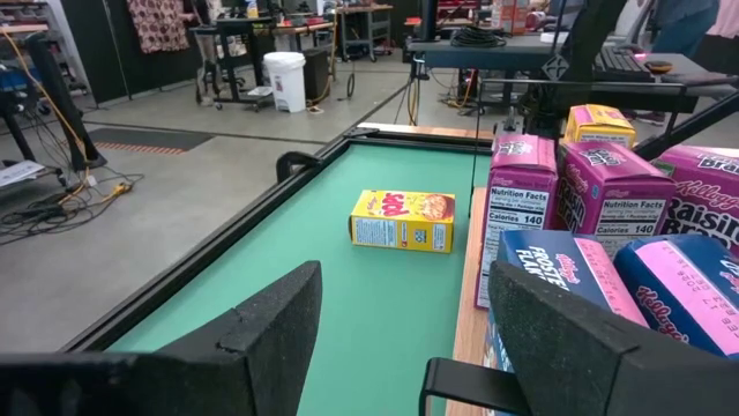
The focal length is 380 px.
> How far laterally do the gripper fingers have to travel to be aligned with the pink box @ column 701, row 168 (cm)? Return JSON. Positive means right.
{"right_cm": 21}
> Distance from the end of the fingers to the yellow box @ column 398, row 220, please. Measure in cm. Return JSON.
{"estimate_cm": 32}
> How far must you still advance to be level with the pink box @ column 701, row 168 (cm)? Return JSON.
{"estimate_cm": 15}
